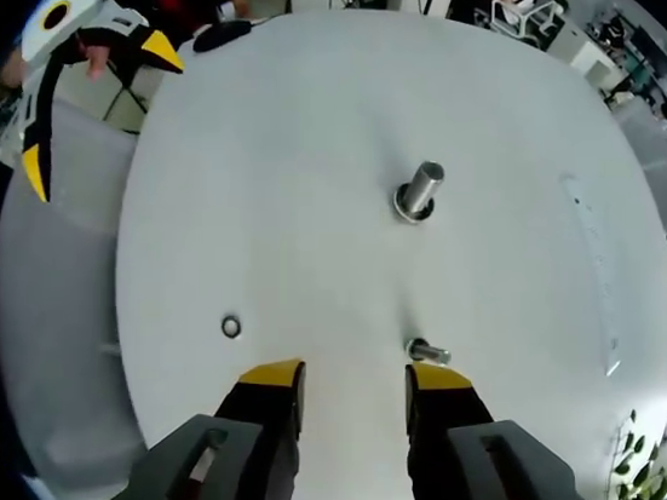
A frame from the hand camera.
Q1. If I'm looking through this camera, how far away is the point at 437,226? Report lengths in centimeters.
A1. About 21.7 centimeters.

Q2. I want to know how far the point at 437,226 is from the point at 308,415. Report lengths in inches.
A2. Best guess: 7.7 inches.

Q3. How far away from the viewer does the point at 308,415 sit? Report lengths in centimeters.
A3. 17.4 centimeters.

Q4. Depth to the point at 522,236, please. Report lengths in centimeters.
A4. About 21.6 centimeters from the camera.

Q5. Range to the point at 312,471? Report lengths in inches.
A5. The depth is 6.2 inches.

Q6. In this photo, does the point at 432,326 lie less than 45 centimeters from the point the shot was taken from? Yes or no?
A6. yes

